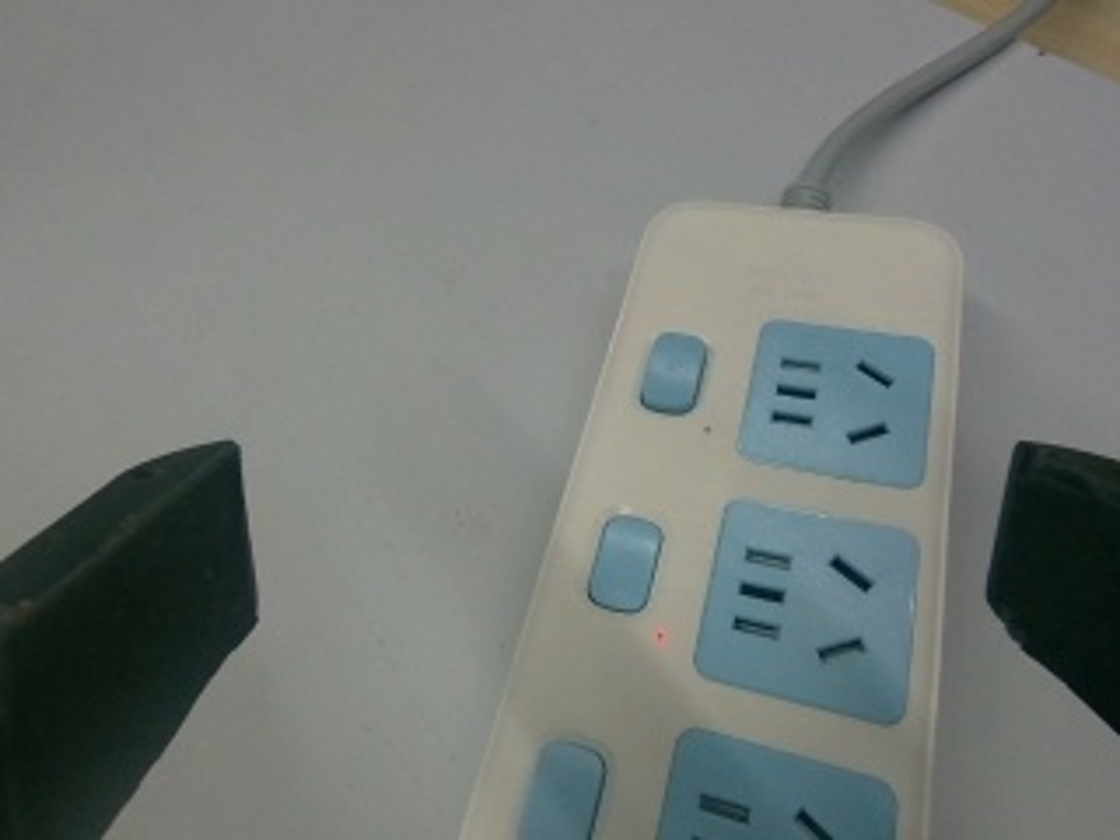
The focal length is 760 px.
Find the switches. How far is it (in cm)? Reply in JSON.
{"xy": [624, 561], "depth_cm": 14.1}
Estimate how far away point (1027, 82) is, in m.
0.218
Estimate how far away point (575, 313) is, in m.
0.209
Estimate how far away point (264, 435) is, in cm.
20.9
